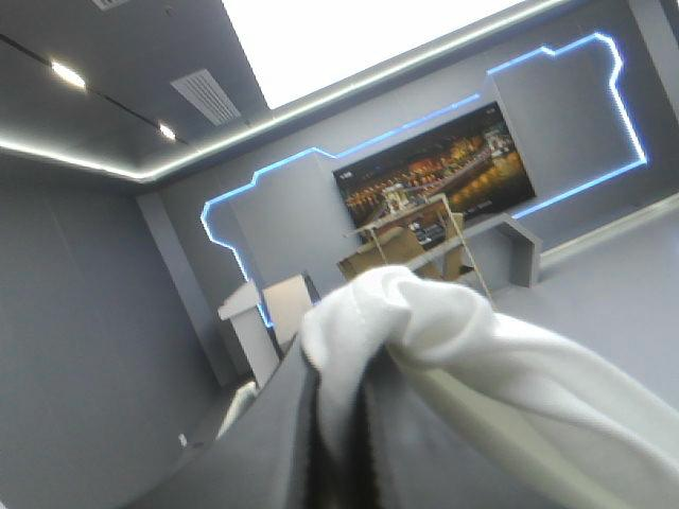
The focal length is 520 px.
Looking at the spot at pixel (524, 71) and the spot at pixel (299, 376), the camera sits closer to the spot at pixel (299, 376).
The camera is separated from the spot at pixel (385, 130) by 643 centimeters.
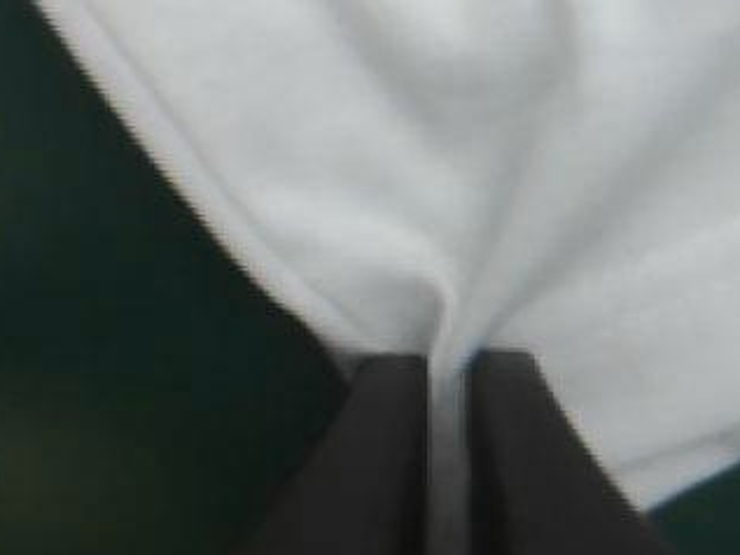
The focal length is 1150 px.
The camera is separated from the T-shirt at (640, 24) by 10 centimeters.
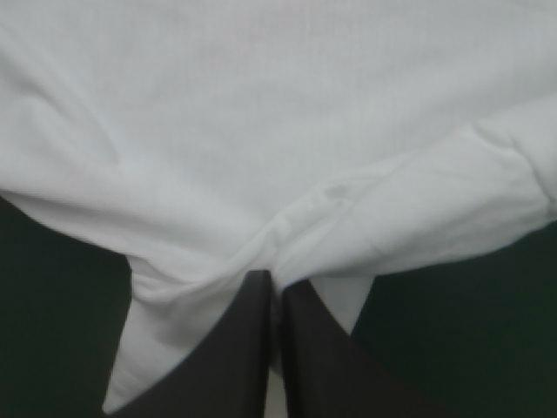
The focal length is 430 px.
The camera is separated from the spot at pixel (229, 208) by 15 centimeters.
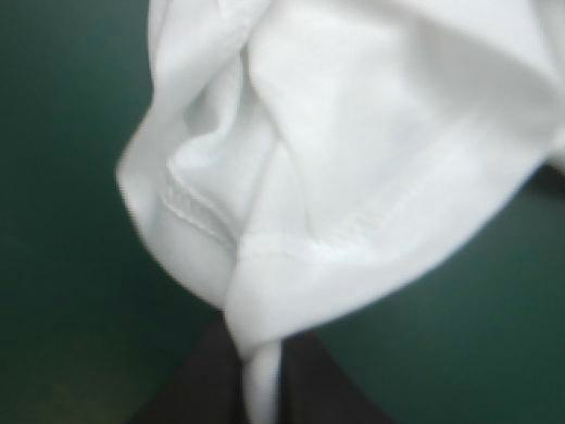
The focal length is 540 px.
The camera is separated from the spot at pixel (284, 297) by 11 centimeters.
